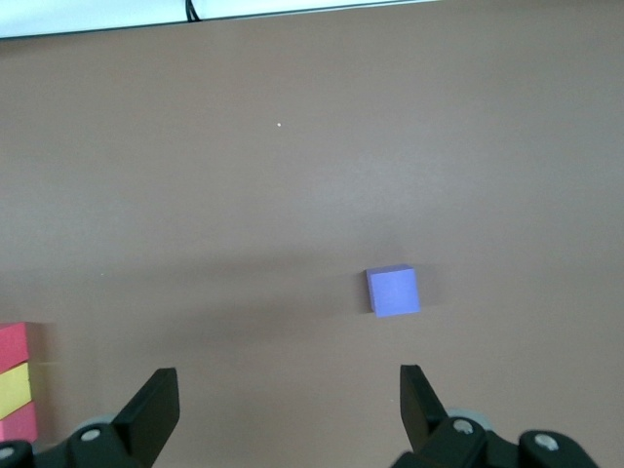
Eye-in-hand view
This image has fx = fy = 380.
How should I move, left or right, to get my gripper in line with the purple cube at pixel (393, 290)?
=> Right, as far as I can tell.
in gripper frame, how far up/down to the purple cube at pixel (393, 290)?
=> You'd move 0.054 m down.
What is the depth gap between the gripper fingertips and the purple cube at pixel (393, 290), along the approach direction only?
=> Roughly 0.343 m ahead of the tips.
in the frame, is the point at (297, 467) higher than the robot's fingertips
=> No.
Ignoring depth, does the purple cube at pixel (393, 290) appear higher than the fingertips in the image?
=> Yes.
